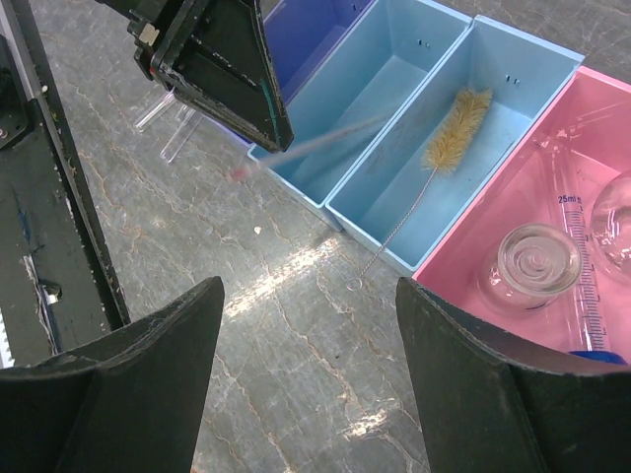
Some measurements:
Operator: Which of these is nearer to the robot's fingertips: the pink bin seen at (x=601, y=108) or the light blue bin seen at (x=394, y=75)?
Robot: the pink bin
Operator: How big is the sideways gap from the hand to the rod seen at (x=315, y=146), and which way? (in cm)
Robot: right 0.5 cm
